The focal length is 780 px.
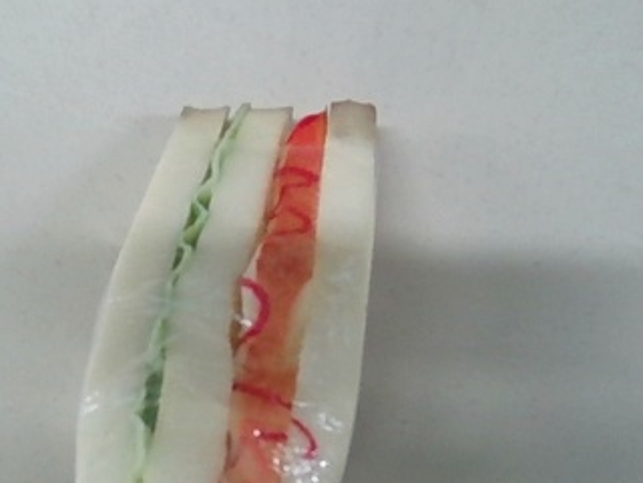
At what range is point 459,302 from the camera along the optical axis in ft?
0.719

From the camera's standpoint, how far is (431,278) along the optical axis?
0.713 feet

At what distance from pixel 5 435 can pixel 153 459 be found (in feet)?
0.413

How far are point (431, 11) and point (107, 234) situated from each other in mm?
102

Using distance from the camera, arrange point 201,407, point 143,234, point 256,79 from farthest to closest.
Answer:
1. point 256,79
2. point 143,234
3. point 201,407

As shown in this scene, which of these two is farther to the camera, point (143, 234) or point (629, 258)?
point (629, 258)

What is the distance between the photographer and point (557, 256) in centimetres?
21.9

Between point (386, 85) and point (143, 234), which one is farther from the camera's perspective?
point (386, 85)

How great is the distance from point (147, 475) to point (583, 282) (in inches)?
5.93

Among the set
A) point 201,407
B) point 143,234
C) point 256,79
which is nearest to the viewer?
point 201,407

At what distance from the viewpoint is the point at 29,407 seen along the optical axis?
213mm

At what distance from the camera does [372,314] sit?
218 mm

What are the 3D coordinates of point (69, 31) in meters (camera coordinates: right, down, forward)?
(-0.064, -0.053, 0.200)

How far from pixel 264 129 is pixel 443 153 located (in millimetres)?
69

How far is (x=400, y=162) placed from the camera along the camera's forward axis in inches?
8.35

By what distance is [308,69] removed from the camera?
8.12 inches

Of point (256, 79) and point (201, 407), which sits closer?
point (201, 407)

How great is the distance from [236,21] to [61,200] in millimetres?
65

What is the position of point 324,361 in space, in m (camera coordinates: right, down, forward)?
(0.000, 0.019, 0.123)

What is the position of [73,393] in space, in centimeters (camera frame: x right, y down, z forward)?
(-7.0, 4.3, 21.3)

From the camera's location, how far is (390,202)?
0.213 meters

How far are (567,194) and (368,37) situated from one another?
6.8 centimetres

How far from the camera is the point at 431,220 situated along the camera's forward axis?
215 millimetres
